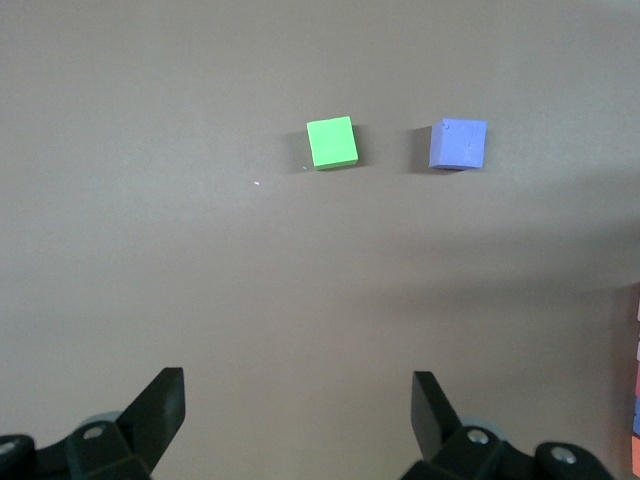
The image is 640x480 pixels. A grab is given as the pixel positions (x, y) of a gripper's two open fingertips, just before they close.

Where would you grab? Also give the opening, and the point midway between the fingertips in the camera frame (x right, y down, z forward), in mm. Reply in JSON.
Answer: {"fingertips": [[304, 149], [359, 140]], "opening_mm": 79, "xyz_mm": [13, -143, 556]}

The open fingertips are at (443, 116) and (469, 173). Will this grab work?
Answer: Yes

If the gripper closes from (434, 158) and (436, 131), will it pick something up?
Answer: No

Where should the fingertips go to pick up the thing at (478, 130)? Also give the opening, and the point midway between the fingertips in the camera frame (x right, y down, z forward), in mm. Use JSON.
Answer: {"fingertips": [[447, 116], [460, 175]], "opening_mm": 87, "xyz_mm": [189, -142, 559]}

